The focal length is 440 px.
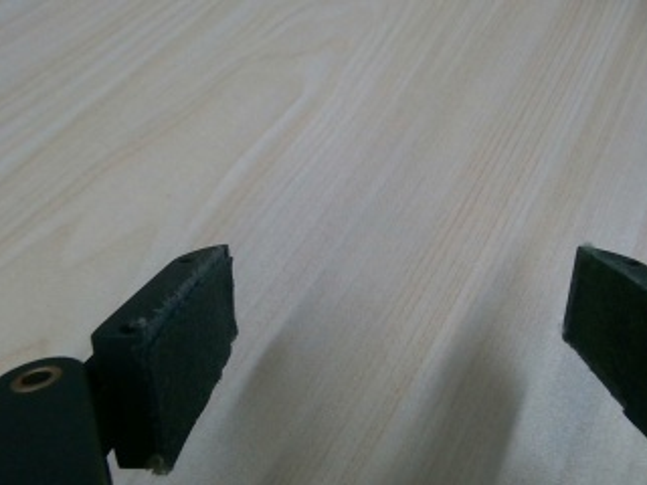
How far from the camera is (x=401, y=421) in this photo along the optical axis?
10.9 centimetres

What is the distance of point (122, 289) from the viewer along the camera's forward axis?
13.0 centimetres

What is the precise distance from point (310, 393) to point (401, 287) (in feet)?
0.125

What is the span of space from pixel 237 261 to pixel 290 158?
40 millimetres

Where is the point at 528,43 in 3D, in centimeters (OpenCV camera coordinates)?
(8.4, -8.1, 17.2)

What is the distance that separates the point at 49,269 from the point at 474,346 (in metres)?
0.123

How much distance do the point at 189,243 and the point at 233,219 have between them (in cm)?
1.5

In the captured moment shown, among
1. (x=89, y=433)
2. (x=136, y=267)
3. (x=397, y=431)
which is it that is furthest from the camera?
(x=136, y=267)

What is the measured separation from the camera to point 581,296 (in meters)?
0.086

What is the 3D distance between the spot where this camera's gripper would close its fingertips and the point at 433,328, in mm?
21

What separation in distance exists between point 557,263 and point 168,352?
110 millimetres

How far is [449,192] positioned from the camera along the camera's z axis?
139 mm

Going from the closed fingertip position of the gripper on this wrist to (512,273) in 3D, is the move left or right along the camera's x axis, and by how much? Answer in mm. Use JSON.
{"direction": "right", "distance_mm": 36}

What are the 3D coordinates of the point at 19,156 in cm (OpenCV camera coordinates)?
(-10.1, -2.9, 15.5)

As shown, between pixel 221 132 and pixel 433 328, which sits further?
pixel 221 132

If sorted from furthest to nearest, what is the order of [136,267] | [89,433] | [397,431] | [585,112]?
[585,112] > [136,267] > [397,431] > [89,433]

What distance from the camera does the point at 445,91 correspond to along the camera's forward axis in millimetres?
161

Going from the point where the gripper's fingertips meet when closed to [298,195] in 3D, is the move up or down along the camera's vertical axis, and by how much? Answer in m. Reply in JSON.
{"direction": "up", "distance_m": 0.023}

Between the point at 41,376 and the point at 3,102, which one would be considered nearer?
the point at 41,376

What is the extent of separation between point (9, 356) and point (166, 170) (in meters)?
0.068

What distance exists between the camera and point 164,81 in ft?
0.553

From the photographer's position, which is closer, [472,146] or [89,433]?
[89,433]

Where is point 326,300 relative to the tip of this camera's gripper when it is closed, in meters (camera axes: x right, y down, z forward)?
(-0.019, 0.009, 0.013)

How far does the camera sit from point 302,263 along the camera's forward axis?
13.1cm

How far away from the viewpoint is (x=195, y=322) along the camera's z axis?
0.079m

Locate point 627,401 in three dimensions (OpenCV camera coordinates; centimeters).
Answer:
(5.5, 2.9, 7.4)

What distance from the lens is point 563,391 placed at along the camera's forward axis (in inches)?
4.31
